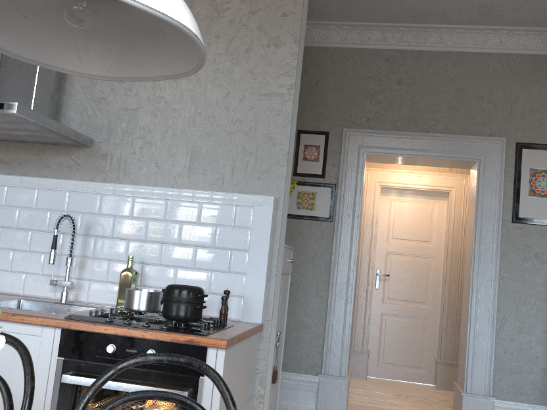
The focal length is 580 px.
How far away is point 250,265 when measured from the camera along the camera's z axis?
3029 millimetres

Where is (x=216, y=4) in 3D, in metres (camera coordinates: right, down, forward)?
(-0.32, -1.13, 3.28)

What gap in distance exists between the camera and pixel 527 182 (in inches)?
188

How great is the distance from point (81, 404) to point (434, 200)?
594cm

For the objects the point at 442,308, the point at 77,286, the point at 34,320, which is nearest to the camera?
the point at 34,320

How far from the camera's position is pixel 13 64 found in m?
3.17

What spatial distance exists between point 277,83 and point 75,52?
7.29ft

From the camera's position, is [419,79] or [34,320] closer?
[34,320]

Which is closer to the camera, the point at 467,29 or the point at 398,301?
the point at 467,29

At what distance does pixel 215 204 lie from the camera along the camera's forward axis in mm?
3098

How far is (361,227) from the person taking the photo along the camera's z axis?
6.73m

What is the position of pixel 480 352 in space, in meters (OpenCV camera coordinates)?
(1.66, 1.18, 4.66)

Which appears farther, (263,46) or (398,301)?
(398,301)

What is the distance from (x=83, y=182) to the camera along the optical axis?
3.24 m

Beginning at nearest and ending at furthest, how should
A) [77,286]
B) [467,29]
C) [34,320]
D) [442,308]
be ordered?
[34,320] < [77,286] < [467,29] < [442,308]

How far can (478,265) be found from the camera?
474 cm

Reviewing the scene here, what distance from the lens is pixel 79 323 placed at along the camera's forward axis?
2.37 meters

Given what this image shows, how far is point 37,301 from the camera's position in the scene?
3.05m

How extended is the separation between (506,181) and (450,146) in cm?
53

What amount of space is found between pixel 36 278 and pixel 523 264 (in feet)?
12.0

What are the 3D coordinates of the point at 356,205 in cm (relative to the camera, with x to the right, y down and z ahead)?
(71, 1, 497)

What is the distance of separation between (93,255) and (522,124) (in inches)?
142

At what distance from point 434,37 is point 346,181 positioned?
146 cm
